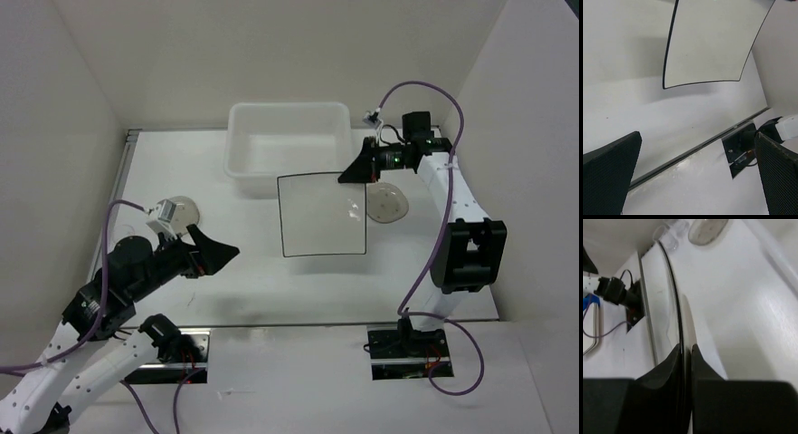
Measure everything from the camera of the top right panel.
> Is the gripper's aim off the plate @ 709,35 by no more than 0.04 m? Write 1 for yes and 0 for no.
0
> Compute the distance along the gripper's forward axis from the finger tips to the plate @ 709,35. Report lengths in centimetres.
That'd be 25.1 cm.
